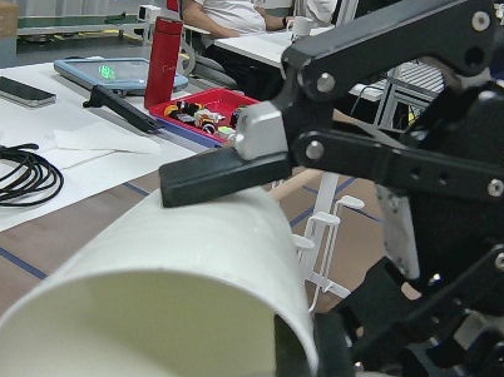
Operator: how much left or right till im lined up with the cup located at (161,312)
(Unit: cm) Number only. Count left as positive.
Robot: +5.0
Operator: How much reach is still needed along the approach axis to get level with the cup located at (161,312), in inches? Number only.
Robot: 1.3
